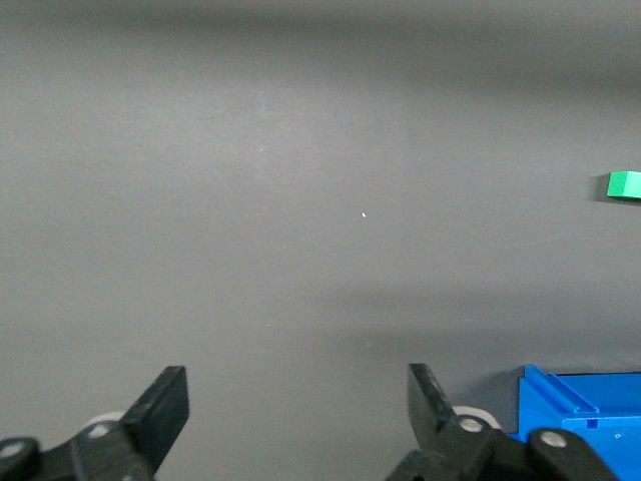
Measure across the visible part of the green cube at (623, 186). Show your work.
Actual size: about 3.7 cm
Edge pixels: (623, 171), (623, 197)
Apparent size = 197 - 171 = 26 px
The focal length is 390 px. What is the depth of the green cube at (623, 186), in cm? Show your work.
Depth = focal length * actual size / apparent size = 390 * 3.7 / 26 = 55.5 cm
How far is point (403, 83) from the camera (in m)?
0.556
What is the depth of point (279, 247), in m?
0.592
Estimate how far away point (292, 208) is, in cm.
58.4
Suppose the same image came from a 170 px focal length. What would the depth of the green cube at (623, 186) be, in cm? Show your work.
Depth = focal length * actual size / apparent size = 170 * 3.7 / 26 = 24.2 cm
